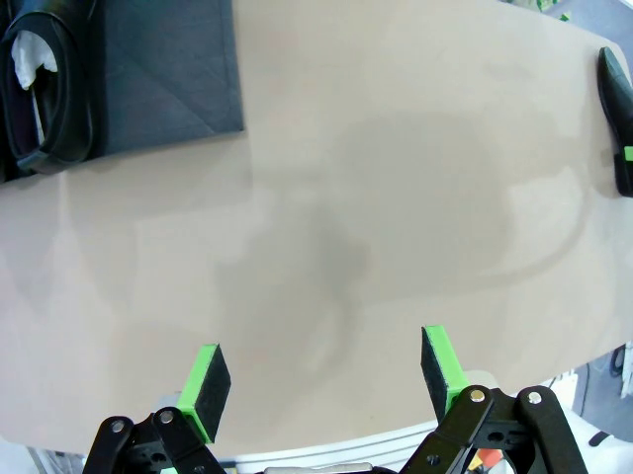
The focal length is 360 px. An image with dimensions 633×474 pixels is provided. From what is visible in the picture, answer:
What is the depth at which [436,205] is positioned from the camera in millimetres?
412

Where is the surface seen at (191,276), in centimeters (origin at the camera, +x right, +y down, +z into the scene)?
(-13.8, 3.8, 37.6)

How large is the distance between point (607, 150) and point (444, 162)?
0.351m

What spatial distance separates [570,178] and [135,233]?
1.952 ft

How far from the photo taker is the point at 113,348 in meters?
0.367

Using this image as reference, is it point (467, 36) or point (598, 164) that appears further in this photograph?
point (598, 164)

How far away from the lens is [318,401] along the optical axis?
411 millimetres

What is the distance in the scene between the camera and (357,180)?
395 millimetres

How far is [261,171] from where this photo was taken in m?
0.378

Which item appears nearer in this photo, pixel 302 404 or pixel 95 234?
pixel 95 234

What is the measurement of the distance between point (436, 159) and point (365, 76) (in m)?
0.130

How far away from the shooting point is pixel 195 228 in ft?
1.221

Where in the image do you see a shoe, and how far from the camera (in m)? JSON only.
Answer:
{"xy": [49, 94], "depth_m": 0.230}

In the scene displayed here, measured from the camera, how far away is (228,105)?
12.00 inches

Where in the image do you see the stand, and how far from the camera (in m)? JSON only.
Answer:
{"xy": [169, 80], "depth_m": 0.286}

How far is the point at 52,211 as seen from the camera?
342mm

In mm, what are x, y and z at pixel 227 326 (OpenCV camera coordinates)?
(-101, 94, 386)

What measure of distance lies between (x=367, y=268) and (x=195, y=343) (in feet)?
0.705

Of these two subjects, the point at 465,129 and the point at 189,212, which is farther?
the point at 465,129
